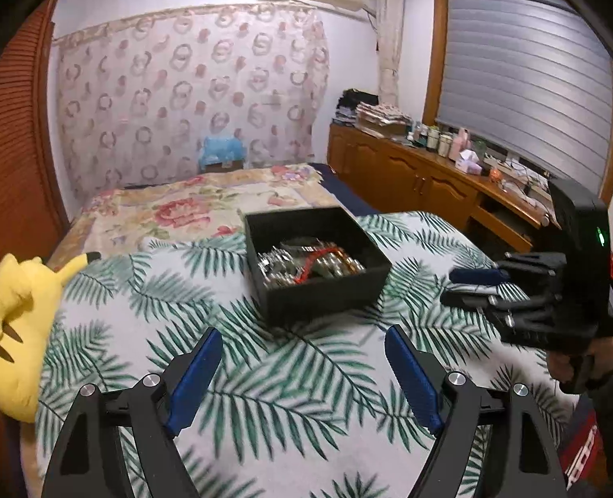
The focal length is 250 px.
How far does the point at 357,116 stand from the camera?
5.758 feet

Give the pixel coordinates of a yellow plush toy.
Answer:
(19, 312)

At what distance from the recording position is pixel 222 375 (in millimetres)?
184

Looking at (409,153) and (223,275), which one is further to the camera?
(409,153)

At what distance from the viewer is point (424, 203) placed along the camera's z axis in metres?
1.38

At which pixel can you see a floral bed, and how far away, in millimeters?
(176, 216), 955 millimeters

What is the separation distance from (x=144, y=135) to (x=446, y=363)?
2148mm

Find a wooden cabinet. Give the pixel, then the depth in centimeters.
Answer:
(418, 184), 139.9 centimeters

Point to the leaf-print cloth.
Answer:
(265, 393)

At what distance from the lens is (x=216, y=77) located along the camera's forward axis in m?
1.50

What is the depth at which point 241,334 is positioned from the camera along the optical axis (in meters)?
0.22

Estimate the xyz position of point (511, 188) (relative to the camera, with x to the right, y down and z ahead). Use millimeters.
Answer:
(1226, -387, 1072)

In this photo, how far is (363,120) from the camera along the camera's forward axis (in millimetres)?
1733

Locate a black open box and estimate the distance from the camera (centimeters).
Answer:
(325, 300), 22.9 centimeters

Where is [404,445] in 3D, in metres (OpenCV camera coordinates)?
(0.080, 0.156, 0.140)

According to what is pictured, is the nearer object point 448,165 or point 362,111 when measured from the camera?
point 448,165

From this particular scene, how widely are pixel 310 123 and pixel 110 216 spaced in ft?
5.72

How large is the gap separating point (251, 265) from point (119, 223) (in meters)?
0.98

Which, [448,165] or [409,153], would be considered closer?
[448,165]

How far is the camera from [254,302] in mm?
254

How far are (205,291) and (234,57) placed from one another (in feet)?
6.60

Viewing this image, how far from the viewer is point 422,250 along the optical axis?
366mm
